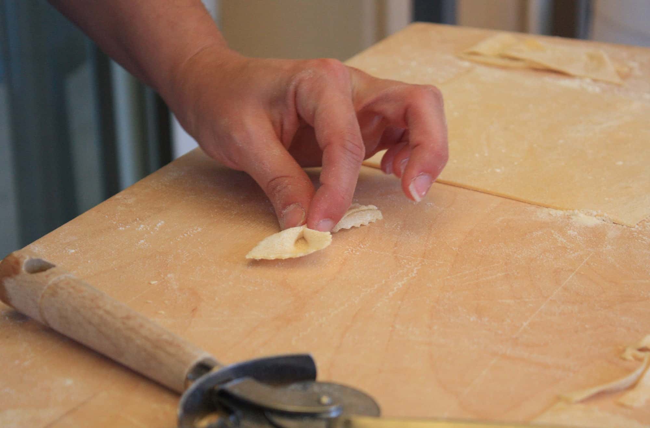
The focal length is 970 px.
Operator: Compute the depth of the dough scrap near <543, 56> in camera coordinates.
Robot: ~65.8 centimetres
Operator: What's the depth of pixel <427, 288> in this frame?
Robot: ~41.5 centimetres
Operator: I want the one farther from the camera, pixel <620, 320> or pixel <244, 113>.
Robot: Pixel <244, 113>
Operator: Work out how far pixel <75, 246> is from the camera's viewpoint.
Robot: ~44.6 centimetres
